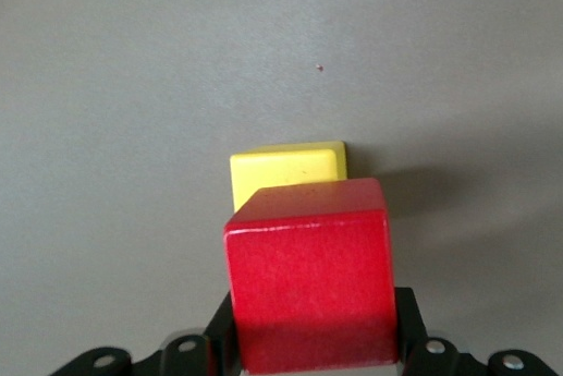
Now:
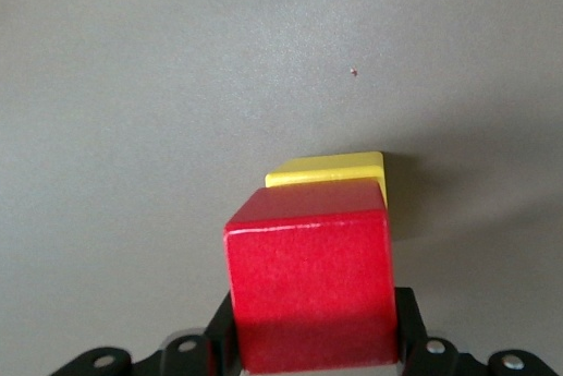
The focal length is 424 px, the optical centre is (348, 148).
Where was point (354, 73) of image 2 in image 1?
[320, 69]
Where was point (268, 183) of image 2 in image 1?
[234, 164]
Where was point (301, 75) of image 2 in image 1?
[272, 69]
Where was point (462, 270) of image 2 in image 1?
[417, 254]
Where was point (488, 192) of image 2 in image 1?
[442, 181]
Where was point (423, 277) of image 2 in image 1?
hidden
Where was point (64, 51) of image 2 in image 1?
[56, 42]
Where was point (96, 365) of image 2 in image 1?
on the gripper
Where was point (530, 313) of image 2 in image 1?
[480, 295]
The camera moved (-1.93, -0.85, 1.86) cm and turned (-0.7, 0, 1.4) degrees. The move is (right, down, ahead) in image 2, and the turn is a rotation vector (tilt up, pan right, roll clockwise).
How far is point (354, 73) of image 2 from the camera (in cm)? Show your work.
In image 1: (320, 69)
Lens distortion: small
With the camera's turn undone = (320, 69) rotated by (0.7, 0, -1.4) degrees = (318, 64)
Disparity in x = 318 - 354 = -36 px
Pixels from centre = 318 - 348 = -30 px
Depth = (focal length * move right - pixels from centre * move ahead) / disparity = (424 * (-1.93) - (-30) * 1.86) / (-36) = (-818.32 - (-55.8)) / (-36) = -762.52 / (-36) = 21.2 cm
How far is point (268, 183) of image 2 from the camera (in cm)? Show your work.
In image 1: (234, 164)
Lens distortion: small
With the camera's turn undone = (234, 164) rotated by (0.7, 0, -1.4) degrees = (234, 162)
Disparity in x = 234 - 268 = -34 px
Pixels from centre = 234 - 348 = -114 px
Depth = (focal length * move right - pixels from centre * move ahead) / disparity = (424 * (-1.93) - (-114) * 1.86) / (-34) = (-818.32 - (-212.04)) / (-34) = -606.28 / (-34) = 17.8 cm
